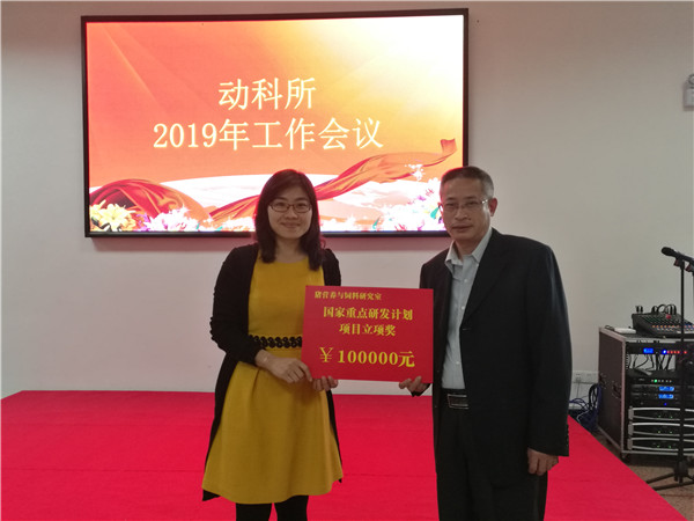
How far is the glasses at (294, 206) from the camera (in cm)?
175.6
